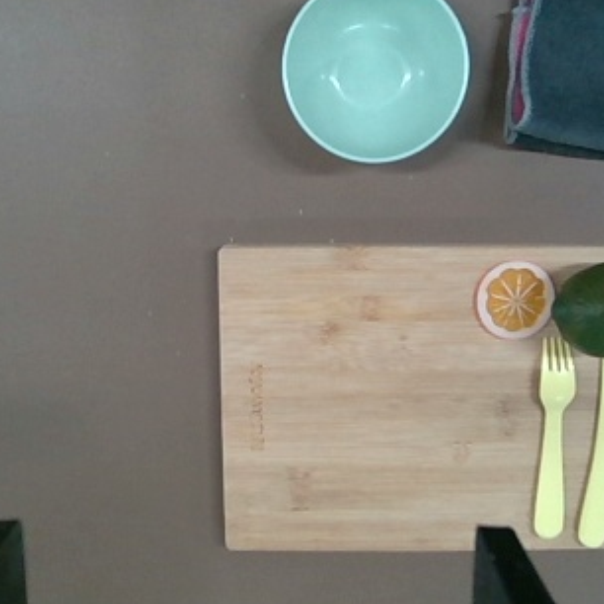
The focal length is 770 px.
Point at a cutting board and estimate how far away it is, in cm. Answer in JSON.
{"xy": [383, 421], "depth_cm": 57.7}
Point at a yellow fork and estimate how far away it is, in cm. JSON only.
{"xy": [559, 360], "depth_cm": 55.9}
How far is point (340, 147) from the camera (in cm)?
51.3
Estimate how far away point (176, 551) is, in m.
0.610
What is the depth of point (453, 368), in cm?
56.8
